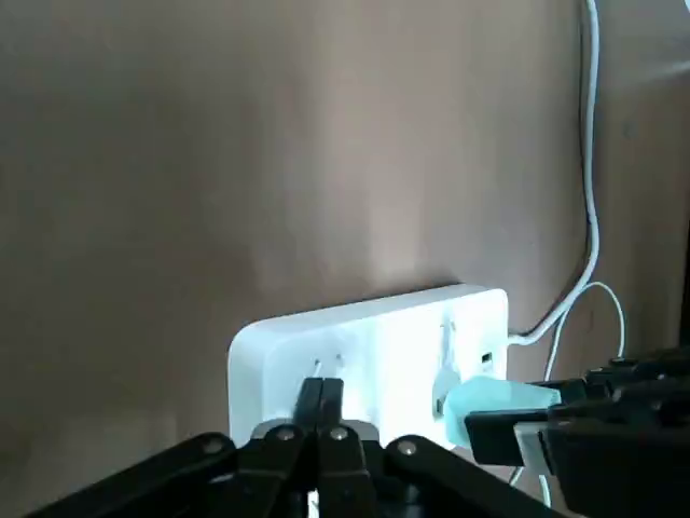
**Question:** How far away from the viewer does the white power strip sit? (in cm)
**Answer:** 19.5 centimetres.

